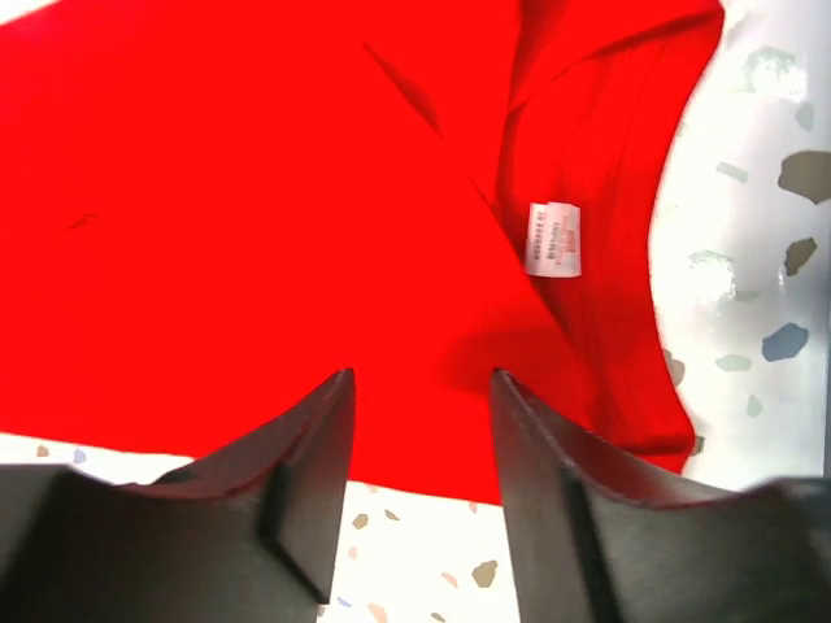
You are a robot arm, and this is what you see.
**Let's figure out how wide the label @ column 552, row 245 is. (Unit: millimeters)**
19 millimeters

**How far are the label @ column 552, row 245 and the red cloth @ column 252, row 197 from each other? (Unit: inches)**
5.0 inches

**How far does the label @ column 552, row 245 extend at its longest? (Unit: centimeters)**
2.7 centimeters

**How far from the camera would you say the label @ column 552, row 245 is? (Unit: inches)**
7.4 inches

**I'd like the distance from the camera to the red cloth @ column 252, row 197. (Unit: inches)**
8.7 inches

